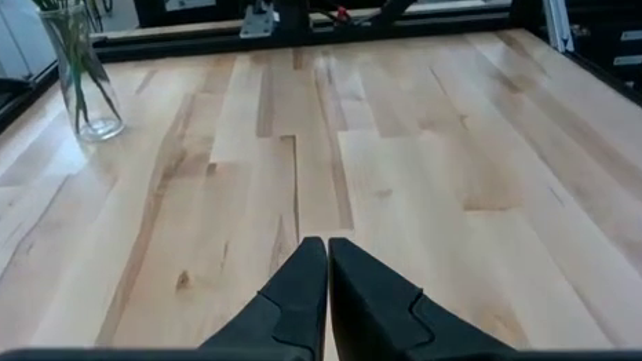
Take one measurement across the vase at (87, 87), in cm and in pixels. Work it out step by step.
Physical span ≈ 14.4 cm
Edge pixels: (64, 9), (102, 139)
Span in pixels = √((102 − 64)² + (139 − 9)²) = 135 px
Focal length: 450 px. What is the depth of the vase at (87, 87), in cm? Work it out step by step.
Distance = focal length × physical span ÷ span in pixels = 450 × 14.4 ÷ 135 = 48.0 cm
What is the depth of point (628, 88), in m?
0.494
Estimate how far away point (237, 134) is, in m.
0.488
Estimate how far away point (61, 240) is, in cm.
36.6
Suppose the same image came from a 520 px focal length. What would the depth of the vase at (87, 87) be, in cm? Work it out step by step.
Distance = focal length × physical span ÷ span in pixels = 520 × 14.4 ÷ 135 = 55.5 cm
